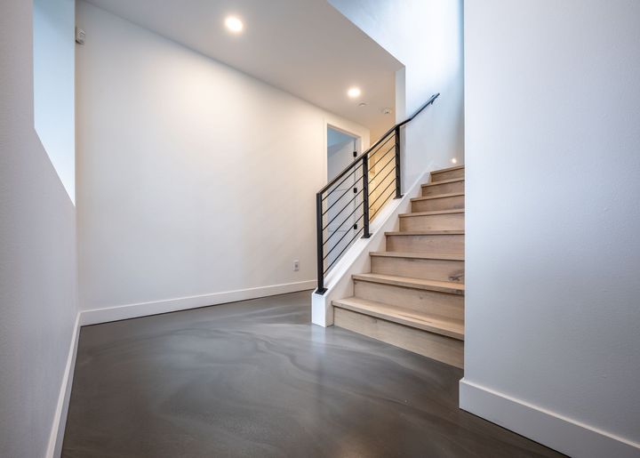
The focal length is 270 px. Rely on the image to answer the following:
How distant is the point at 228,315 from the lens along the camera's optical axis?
2309 mm

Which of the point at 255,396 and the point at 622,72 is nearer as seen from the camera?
the point at 622,72

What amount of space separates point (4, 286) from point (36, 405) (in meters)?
0.36

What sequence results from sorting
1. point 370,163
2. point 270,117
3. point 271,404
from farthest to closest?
1. point 370,163
2. point 270,117
3. point 271,404

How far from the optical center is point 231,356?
1530 millimetres

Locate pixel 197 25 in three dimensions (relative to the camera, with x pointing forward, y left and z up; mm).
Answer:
(2260, 1011, 1683)

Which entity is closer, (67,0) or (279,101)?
(67,0)

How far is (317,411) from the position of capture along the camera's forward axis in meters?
1.06

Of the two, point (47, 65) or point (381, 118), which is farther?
point (381, 118)

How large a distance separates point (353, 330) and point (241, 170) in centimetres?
198

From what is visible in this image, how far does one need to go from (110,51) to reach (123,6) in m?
0.34

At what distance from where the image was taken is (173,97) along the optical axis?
96.9 inches

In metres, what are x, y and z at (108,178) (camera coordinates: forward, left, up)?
(2.14, 1.66, 0.40)

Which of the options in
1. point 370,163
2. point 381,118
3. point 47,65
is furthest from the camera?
point 370,163

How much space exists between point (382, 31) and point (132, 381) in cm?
327

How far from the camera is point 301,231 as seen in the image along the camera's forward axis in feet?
11.4

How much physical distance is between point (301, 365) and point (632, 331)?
124 cm

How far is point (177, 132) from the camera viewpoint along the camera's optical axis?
248 centimetres

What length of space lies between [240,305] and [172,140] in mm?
1645

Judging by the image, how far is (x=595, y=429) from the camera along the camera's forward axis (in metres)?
0.79

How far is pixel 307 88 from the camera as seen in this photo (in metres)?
3.29

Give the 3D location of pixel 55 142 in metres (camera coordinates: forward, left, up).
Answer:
(1.67, 1.62, 0.53)

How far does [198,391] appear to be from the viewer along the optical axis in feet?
3.90
